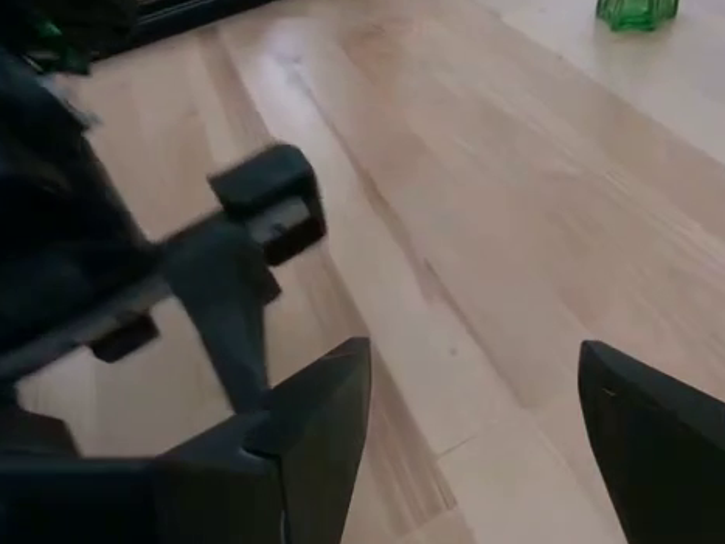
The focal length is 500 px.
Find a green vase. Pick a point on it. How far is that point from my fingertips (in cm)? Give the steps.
Where the fingertips would meet: at (479, 356), depth ≈ 10.9 cm
Green vase: at (654, 10), depth ≈ 40.5 cm
Ahead = object depth − fingertip depth = 40.5 − 10.9 = 29.6 cm
Right of the fingertips ≈ 17.1 cm
Down from the fingertips ≈ -23.0 cm
Straight-line distance = √(ahead² + right² + down²) = √(29.6² + 17.1² + (-23.0)²) = 41.2 cm
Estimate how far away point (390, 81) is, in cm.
41.7
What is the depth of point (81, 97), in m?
0.478
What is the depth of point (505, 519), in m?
0.197
